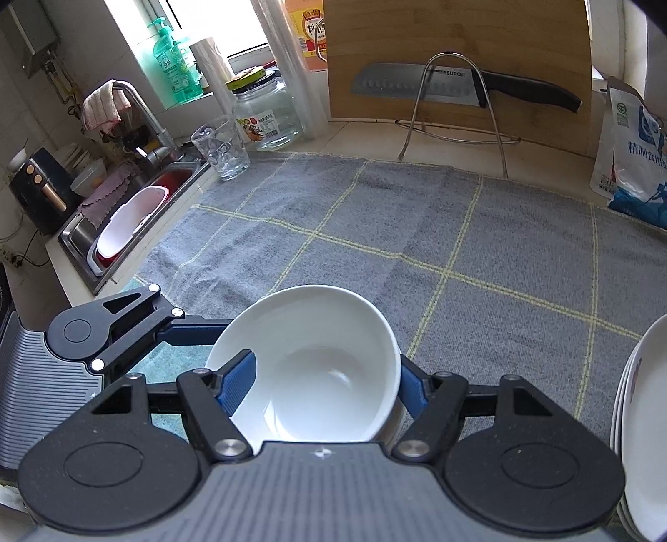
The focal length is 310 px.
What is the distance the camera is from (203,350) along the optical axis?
29.3cm

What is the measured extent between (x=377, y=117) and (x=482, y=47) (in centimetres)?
17.4

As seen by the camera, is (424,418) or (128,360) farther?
(128,360)

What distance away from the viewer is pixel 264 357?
162 mm

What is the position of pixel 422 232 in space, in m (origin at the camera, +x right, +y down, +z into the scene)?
(0.096, -0.052, 0.300)

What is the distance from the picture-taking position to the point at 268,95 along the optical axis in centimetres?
45.0

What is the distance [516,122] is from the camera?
27.0cm

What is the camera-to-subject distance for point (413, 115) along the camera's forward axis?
333mm

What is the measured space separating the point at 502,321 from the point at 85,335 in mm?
285

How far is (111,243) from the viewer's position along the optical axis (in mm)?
605

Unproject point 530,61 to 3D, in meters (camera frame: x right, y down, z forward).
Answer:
(0.223, -0.243, 0.219)

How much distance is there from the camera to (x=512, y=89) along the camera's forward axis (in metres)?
0.242

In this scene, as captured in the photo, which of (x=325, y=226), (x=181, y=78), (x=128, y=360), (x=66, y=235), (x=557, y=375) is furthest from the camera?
(x=66, y=235)

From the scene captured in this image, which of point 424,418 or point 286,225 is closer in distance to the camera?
point 424,418

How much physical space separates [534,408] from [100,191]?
121.3 cm

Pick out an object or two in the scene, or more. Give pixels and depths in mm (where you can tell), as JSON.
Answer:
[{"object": "sink", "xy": [125, 221], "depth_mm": 642}, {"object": "top bowl", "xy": [317, 367], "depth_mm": 159}, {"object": "glass", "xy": [221, 146]}]

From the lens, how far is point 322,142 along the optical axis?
481 millimetres

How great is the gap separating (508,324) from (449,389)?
0.174m
